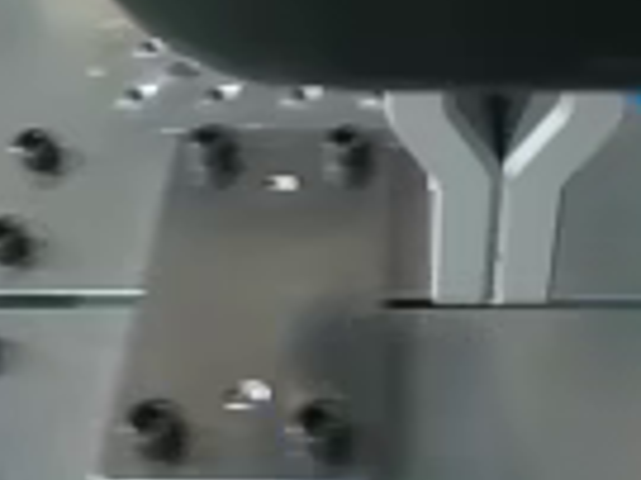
the surface at column 263, row 425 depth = 264 mm
distance camera to the surface at column 178, row 268 = 296 mm
the surface at column 282, row 468 distance from viewpoint = 256 mm
the surface at column 216, row 434 camera range = 263 mm
the surface at column 135, row 458 camera range = 260 mm
depth at the surface at column 263, row 458 = 258 mm
the surface at column 391, row 420 depth value = 268 mm
